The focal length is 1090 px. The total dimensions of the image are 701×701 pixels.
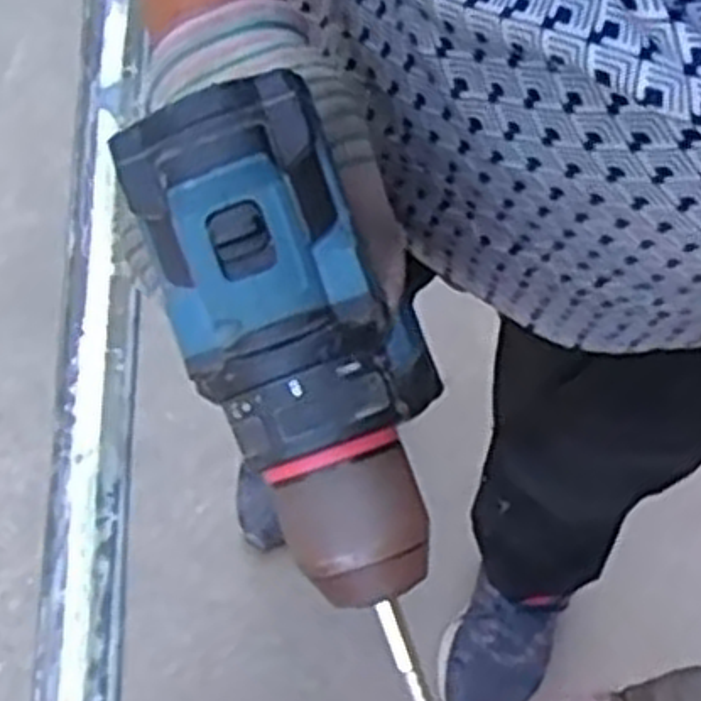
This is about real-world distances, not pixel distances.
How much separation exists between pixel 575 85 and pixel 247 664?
102.2 centimetres

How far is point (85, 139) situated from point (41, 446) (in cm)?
82.4

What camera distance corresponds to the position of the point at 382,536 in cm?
28.6

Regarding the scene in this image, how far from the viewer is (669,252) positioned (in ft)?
1.187

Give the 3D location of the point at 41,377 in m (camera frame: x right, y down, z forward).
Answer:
(-0.377, 0.033, 1.303)

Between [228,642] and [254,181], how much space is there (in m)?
1.026

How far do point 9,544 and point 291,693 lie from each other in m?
0.363

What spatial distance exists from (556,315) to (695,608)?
92.5 cm

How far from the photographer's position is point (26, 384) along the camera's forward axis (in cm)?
129.2

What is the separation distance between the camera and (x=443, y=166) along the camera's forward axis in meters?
0.393

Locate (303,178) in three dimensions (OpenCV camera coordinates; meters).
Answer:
(-0.013, -0.046, 0.289)

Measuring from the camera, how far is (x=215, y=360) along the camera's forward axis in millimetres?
286

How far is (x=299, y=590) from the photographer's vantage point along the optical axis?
1258 mm

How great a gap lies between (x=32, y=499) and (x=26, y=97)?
1.716ft

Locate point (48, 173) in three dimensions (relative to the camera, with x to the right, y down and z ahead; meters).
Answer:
(-0.395, -0.232, 1.395)

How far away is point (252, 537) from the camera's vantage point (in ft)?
4.142

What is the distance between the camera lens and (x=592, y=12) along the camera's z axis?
0.293 metres

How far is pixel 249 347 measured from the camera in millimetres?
280
